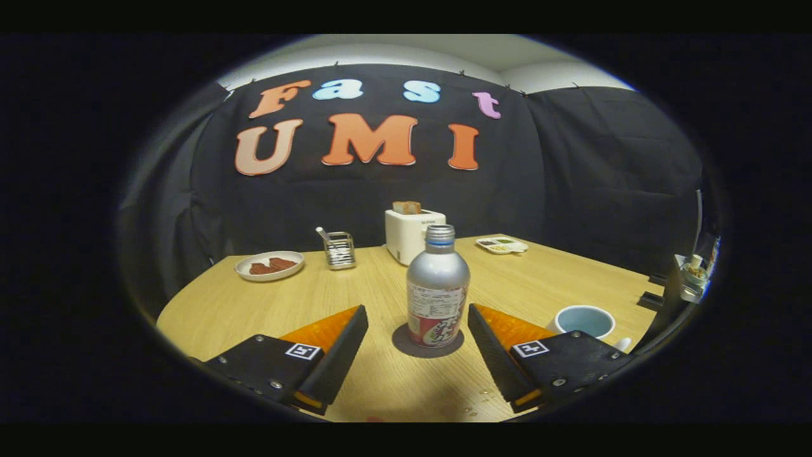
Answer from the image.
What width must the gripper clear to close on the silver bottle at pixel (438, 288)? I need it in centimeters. 6.1 cm
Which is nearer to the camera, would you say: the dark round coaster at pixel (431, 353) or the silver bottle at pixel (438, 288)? the silver bottle
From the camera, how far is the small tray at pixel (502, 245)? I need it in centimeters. 62.3 cm
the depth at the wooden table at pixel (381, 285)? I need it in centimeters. 41.6 cm
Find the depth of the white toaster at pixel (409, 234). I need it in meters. 0.485 m
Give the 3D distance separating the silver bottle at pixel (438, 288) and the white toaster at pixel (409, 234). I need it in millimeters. 303 mm
